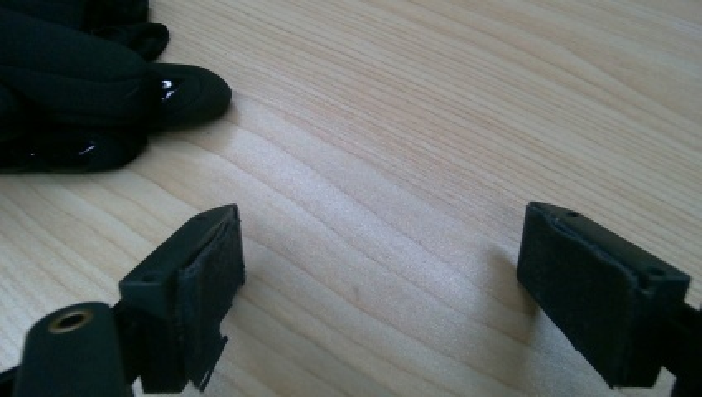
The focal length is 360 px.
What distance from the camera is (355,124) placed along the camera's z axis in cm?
13.1

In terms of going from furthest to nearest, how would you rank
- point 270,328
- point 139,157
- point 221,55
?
point 221,55, point 139,157, point 270,328

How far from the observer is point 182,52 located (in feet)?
0.481

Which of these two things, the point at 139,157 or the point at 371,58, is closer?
the point at 139,157

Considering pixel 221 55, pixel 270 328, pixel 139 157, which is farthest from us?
pixel 221 55

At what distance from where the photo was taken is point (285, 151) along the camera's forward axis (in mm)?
124

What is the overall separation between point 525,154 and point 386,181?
51 mm

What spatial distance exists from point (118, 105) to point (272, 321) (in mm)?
79

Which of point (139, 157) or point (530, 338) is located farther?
point (139, 157)

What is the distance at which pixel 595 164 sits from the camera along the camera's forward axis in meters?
0.124

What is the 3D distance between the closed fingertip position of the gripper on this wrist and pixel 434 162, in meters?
0.031

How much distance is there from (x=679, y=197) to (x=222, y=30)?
7.18 inches

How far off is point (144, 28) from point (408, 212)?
0.126m

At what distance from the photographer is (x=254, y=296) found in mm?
100

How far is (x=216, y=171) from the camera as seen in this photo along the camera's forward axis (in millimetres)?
120

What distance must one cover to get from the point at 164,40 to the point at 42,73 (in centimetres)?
5.9

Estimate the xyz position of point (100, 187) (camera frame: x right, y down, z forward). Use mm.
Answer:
(-81, -4, 116)

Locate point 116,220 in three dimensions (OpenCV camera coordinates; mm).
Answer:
(-72, 7, 110)

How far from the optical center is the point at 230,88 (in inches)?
5.05

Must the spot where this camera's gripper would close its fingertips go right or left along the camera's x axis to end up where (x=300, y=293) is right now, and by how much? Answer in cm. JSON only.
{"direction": "left", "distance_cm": 2.3}

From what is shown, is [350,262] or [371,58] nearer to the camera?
[350,262]

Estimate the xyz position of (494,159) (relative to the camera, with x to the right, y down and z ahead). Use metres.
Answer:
(0.050, -0.014, 0.124)

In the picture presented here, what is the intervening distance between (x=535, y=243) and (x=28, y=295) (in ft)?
0.441

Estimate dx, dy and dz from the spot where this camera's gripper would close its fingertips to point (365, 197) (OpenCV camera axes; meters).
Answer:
(-0.004, -0.009, 0.004)

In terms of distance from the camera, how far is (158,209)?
0.113 meters

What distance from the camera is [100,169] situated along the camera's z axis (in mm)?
116

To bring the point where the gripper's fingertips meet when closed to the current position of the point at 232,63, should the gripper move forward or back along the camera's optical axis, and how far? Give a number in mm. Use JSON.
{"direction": "forward", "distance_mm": 32}
